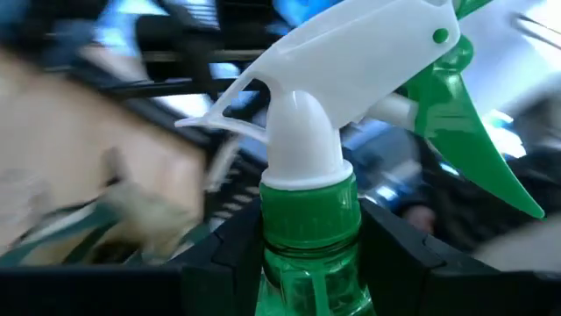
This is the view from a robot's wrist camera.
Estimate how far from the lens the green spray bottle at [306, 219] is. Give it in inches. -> 3.3 inches.
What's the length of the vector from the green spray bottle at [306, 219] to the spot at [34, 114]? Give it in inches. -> 20.0 inches.
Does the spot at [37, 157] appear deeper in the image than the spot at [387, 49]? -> Yes.
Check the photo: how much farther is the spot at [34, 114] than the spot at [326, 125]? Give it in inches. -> 13.1 inches.
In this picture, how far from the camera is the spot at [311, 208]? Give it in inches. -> 3.3 inches.
